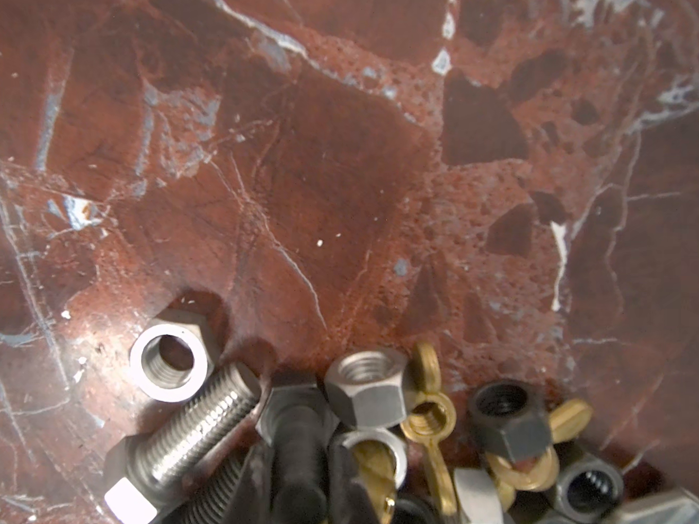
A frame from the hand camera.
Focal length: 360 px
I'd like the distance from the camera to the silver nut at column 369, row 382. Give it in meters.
0.098 meters
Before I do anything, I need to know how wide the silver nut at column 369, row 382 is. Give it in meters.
0.024 meters
